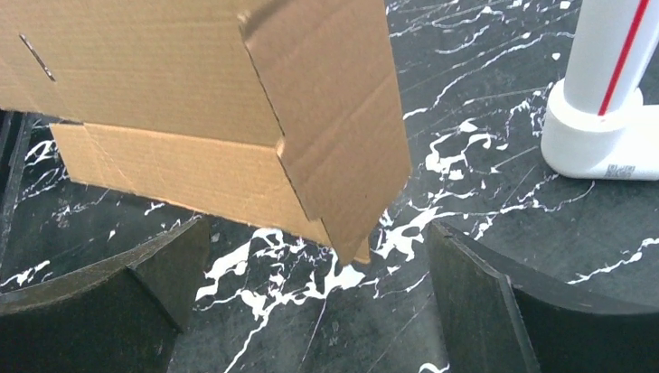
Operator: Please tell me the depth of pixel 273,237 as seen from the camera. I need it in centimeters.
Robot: approximately 23.3 centimeters
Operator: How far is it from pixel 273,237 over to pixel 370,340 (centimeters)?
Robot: approximately 8.2 centimeters
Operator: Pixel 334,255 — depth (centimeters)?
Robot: approximately 21.5 centimeters
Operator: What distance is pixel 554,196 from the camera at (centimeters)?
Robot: approximately 19.3 centimeters
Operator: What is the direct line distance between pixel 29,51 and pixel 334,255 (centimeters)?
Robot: approximately 20.3 centimeters
